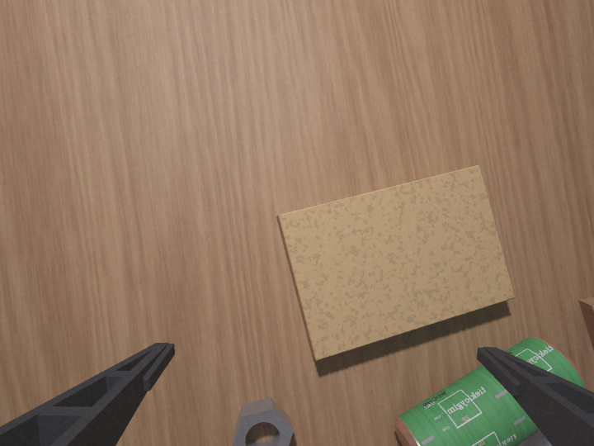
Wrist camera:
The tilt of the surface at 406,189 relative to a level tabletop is 0 degrees.
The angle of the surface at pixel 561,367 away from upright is 58 degrees.
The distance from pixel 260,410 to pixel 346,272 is 11.6 centimetres.
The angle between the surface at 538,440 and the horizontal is 0 degrees.
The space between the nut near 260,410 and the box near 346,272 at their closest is 4.5 centimetres.
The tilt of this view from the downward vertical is 9 degrees.
